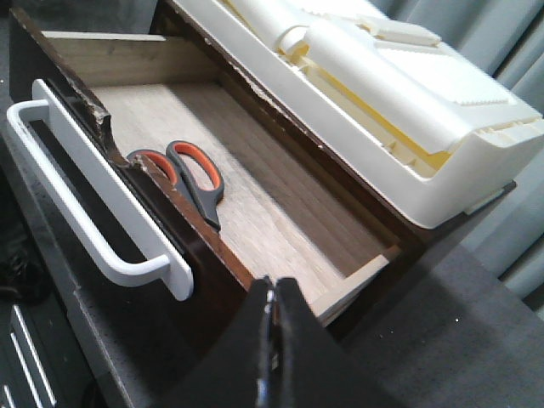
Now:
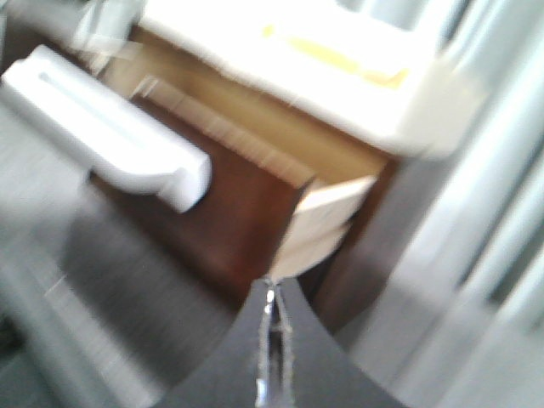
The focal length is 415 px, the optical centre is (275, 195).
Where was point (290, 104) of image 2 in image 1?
[318, 147]
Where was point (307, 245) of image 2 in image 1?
hidden
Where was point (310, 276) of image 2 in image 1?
hidden
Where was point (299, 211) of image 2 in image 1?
hidden
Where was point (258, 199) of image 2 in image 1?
hidden
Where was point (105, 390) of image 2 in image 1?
out of view
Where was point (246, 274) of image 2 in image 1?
hidden
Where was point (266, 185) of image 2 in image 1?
hidden
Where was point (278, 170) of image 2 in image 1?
hidden
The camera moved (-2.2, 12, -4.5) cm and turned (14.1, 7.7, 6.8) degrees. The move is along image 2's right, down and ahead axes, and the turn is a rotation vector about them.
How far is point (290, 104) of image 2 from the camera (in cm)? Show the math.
Match in image 1: (318, 147)
Lens distortion: small
Corrected for the turn = (318, 147) rotated by (-14.1, -7.7, -6.8) degrees = (262, 248)
Shift in y = 248 - 104 = 144 px
Pixels from centre = 248 - 195 = 53 px
Depth = (focal length * move down - pixels from centre * move ahead) / shift = (415 * 12 - 53 * (-4.5)) / 144 = (4980 - (-238.5)) / 144 = 5218.5 / 144 = 36.2 cm
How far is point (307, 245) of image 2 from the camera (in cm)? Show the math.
Match in image 1: hidden, so can't triangulate
Estimated depth: about 27.9 cm
